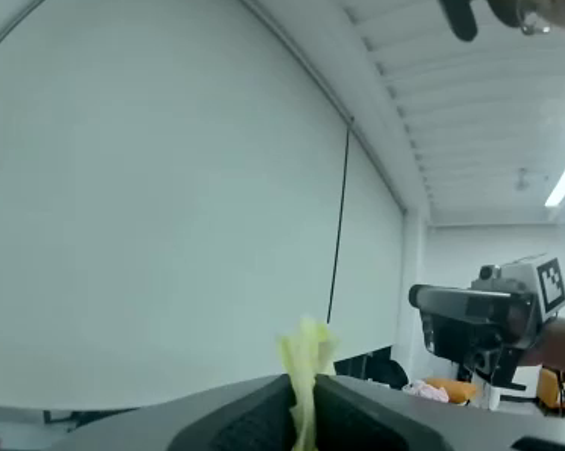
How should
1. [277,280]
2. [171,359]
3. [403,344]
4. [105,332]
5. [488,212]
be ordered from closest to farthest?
1. [105,332]
2. [171,359]
3. [277,280]
4. [403,344]
5. [488,212]

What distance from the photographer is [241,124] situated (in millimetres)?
934

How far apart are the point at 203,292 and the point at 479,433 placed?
2.530ft

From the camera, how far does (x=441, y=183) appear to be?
8.875 ft

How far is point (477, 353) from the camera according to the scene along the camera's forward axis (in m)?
0.180

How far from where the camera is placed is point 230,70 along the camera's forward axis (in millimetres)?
912

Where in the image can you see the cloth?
(302,371)

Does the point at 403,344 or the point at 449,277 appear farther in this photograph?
the point at 449,277

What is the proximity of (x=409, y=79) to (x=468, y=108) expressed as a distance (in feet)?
2.020

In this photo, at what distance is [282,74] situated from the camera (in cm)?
118.1

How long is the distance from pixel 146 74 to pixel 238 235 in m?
0.639

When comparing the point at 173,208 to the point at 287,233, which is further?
the point at 287,233

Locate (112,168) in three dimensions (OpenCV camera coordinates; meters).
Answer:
(-0.463, -0.170, 0.562)

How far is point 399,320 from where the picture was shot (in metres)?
2.467

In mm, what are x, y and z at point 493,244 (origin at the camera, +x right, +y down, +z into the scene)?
(3278, 165, 2776)

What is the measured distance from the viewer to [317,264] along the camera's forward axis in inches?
48.92

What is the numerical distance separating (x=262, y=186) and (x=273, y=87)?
0.559 m

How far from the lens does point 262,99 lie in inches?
41.21
